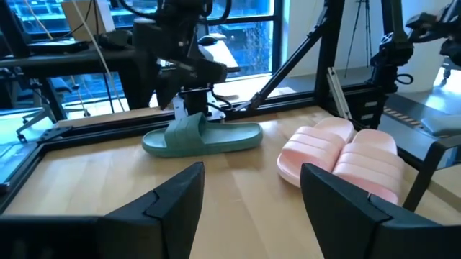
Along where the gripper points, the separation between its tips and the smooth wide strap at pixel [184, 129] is 35.9 centimeters.
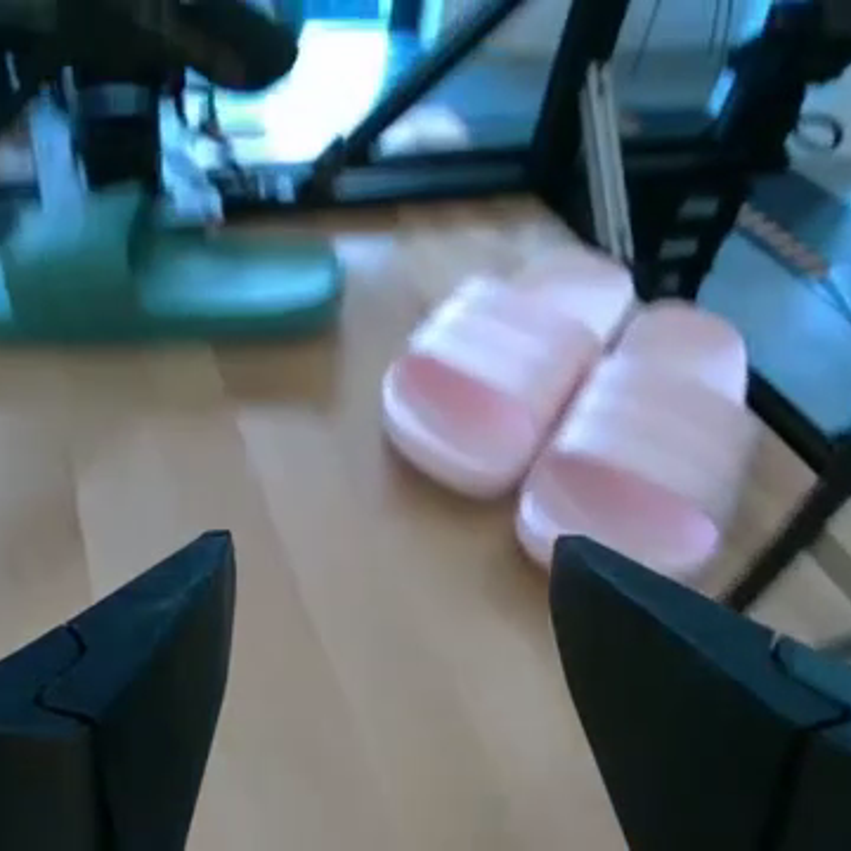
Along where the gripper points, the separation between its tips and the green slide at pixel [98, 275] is 35.9 centimeters.
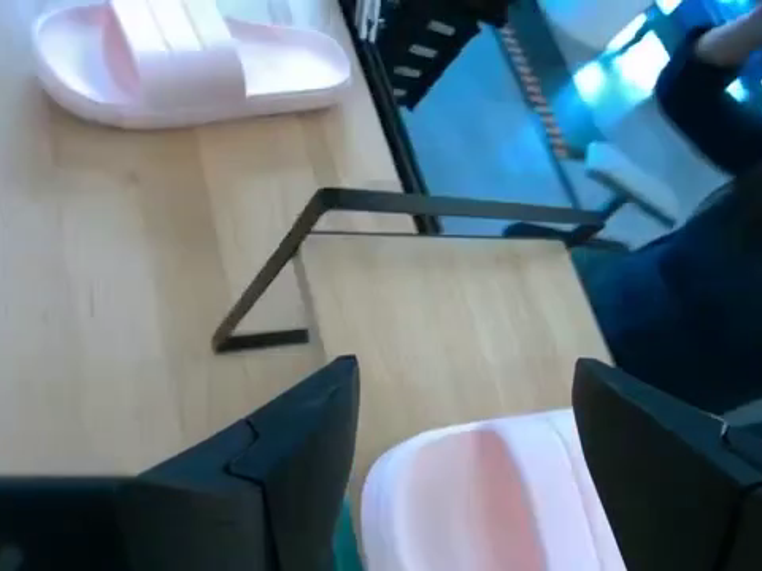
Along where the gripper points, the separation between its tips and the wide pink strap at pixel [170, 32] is 30.7 centimeters.
